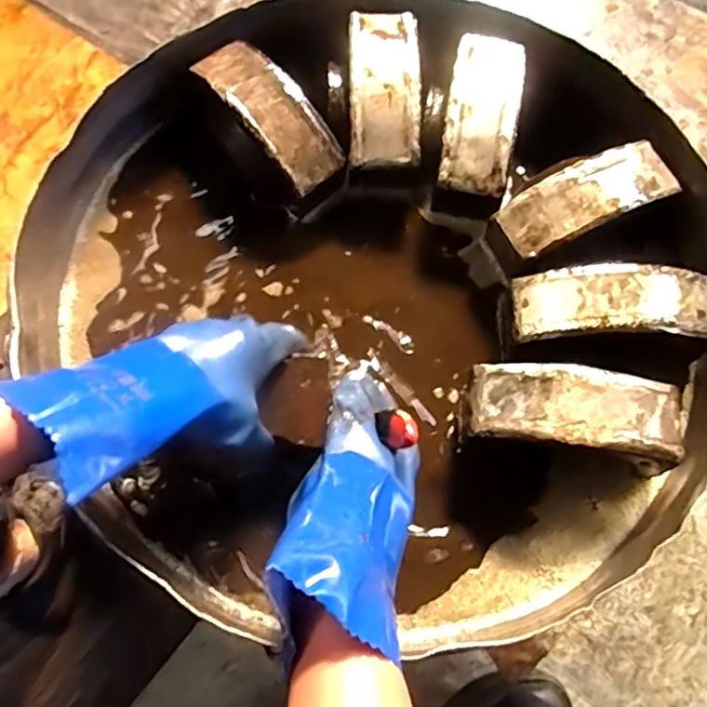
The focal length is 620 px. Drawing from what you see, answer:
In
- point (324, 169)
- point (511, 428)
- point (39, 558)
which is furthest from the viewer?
point (39, 558)

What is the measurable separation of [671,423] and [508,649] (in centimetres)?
25.6

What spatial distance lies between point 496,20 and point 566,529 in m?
0.450

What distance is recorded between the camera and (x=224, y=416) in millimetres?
406

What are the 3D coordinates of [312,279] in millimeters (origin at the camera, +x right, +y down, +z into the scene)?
(-37, -66, 548)

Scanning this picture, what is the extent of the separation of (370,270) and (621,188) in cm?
21.8

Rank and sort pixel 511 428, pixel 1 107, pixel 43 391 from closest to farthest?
pixel 43 391 < pixel 511 428 < pixel 1 107

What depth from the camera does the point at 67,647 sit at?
72.5cm

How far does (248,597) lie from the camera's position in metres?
0.474

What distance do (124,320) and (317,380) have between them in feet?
0.616

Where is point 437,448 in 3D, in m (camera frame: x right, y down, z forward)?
(0.070, 0.079, 0.511)

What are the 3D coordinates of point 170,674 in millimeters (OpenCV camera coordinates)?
(-208, 366, 702)

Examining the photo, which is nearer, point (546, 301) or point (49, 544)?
point (546, 301)

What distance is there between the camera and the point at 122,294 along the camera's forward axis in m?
0.544

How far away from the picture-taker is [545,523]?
19.28 inches

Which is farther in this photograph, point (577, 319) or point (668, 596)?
point (668, 596)

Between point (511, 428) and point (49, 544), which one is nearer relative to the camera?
point (511, 428)

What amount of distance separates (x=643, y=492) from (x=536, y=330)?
0.156m

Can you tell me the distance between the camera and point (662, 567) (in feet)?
2.427

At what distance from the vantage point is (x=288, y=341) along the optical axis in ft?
1.547

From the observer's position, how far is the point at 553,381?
1.495 ft

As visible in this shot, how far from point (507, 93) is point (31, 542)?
64.3 cm

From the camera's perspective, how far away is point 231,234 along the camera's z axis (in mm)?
559
